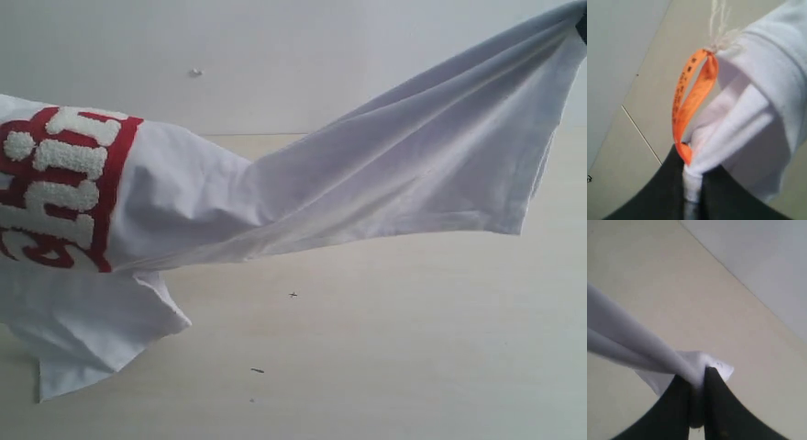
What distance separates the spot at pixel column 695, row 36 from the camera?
About 55.1 cm.
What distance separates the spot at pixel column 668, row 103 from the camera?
About 61.0 cm.
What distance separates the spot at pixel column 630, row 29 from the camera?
About 57.2 cm.
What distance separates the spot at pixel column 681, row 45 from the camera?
About 58.0 cm.
